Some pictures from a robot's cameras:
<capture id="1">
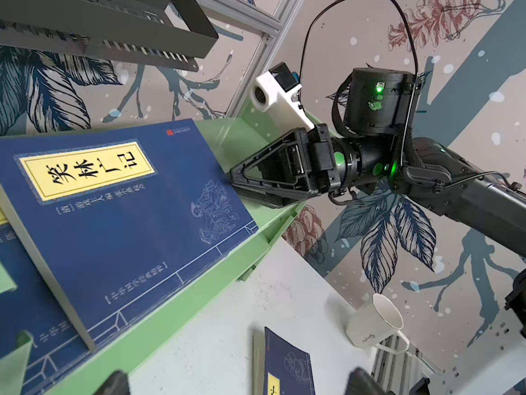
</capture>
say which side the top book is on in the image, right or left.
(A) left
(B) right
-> (A)
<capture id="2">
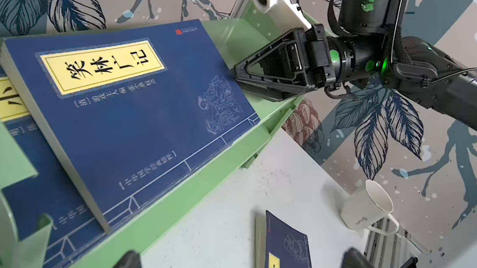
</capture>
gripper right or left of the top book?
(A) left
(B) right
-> (B)
